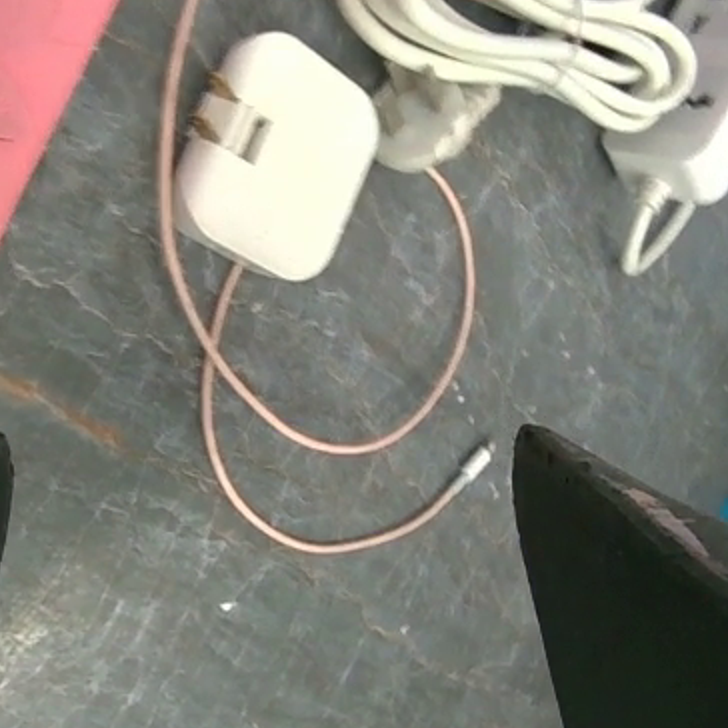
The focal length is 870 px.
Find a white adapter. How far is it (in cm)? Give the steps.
Position in the image: (277, 159)
Endpoints: (232, 258), (317, 55)
Apparent size = sqrt((317 - 232)^2 + (258 - 55)^2) = 220 px
Real size ≈ 6.5 cm
Depth = focal length * real size / apparent size = 870 * 6.5 / 220 = 25.7 cm
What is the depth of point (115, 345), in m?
0.254
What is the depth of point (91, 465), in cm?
25.7
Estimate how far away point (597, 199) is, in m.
0.397
